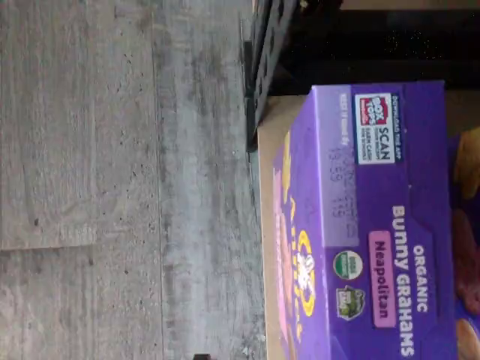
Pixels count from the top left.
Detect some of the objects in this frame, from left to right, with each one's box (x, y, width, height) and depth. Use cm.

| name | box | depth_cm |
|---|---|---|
| black metal shelf | [243, 0, 237, 151] | 29.0 |
| purple cracker box | [273, 82, 185, 278] | 15.4 |

